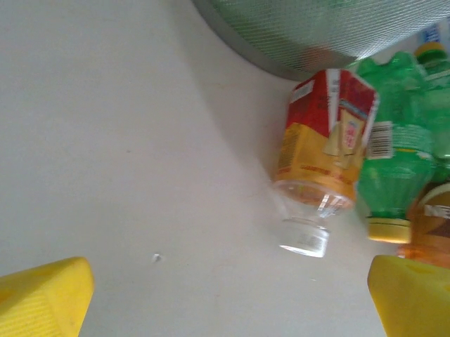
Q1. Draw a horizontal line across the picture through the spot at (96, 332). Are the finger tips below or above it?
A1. In the picture, the finger tips are above the spot at (96, 332).

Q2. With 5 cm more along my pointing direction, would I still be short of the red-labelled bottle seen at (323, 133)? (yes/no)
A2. yes

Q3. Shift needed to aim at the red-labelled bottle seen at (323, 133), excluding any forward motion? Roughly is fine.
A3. 6 cm right and 1 cm up, then it's aligned.

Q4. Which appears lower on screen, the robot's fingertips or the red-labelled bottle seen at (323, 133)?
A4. The robot's fingertips are lower in the shot.

